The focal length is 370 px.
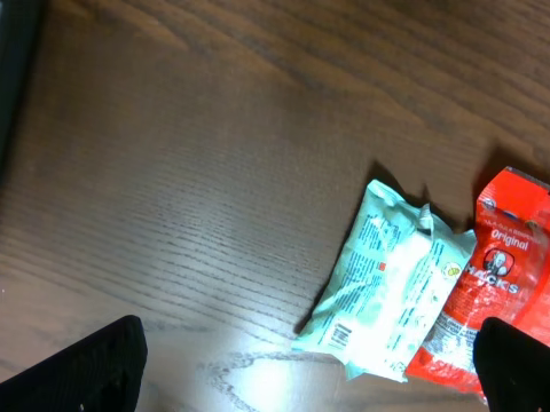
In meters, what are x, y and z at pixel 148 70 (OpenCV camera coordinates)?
(-0.080, -0.086, 0.243)

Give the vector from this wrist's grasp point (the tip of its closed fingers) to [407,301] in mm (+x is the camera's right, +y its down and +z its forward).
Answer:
(78, 28, 139)

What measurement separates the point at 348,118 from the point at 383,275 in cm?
10.5

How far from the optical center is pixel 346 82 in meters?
0.24

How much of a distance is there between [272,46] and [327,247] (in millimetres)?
138

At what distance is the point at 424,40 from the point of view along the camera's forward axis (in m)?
0.23

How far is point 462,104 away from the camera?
0.24 metres

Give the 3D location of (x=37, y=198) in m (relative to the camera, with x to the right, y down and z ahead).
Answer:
(-0.158, -0.005, 0.262)

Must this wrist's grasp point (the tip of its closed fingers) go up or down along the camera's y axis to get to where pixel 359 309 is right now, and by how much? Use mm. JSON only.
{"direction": "down", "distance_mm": 34}

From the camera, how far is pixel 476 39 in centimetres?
23.0

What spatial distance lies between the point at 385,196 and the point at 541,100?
0.12 metres

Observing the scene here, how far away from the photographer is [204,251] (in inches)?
10.41

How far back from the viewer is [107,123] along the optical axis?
250 millimetres

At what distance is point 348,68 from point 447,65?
0.07 m

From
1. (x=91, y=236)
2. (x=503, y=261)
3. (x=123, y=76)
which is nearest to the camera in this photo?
(x=503, y=261)

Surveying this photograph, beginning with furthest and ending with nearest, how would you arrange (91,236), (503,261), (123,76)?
(91,236)
(123,76)
(503,261)

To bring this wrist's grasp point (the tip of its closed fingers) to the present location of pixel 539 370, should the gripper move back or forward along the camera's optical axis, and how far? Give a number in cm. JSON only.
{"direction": "back", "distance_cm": 2.9}

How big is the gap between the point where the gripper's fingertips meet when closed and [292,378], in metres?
0.21

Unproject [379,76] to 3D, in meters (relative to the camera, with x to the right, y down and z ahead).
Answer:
(0.068, -0.085, 0.237)

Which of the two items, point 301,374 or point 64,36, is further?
point 301,374

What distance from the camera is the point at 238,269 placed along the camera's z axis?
266 mm

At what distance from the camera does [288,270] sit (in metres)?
0.26

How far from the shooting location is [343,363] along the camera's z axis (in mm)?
277

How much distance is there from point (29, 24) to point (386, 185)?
0.779 feet

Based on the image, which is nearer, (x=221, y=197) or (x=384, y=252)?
(x=384, y=252)

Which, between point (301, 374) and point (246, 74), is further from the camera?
point (301, 374)

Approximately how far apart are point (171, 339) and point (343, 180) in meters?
0.17
